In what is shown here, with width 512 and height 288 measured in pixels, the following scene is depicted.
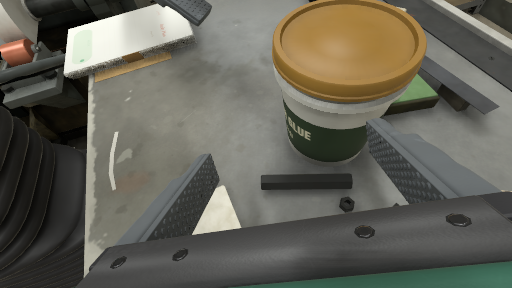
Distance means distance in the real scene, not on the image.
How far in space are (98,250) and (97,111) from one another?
21.8 cm

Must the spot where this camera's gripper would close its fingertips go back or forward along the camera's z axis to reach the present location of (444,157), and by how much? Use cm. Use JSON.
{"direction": "back", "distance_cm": 8.1}

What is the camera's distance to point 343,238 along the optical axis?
0.206 ft

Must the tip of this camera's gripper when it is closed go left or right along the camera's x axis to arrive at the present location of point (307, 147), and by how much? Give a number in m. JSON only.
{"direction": "right", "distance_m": 0.033}

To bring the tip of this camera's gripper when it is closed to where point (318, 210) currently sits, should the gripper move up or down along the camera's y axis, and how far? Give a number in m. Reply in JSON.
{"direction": "down", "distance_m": 0.065}

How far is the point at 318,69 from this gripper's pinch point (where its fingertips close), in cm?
6.8

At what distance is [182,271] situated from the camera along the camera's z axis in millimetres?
66

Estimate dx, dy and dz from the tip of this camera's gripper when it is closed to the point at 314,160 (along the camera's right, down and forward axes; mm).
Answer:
(45, 13, 108)

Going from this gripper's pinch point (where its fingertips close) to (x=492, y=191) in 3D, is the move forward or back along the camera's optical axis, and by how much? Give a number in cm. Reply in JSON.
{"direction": "back", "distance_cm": 10.5}

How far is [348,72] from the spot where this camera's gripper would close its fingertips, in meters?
0.07

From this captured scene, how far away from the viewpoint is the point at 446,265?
0.168 ft

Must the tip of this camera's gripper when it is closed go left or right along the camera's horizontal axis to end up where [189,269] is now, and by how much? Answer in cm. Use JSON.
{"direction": "left", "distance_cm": 4.0}

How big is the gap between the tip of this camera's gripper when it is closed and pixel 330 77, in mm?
64

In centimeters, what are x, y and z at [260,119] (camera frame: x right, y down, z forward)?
(0.6, -3.4, 35.3)

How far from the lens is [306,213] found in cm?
27.3

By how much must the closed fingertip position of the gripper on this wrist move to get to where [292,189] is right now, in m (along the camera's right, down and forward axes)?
(0.018, 0.044, 0.097)

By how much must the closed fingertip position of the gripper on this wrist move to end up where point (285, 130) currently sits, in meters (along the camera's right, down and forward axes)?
(0.017, -0.024, 0.153)

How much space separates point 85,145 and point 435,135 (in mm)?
1448

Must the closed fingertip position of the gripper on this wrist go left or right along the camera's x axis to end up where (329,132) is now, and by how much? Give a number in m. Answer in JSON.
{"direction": "right", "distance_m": 0.045}

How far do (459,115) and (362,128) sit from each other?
0.19m
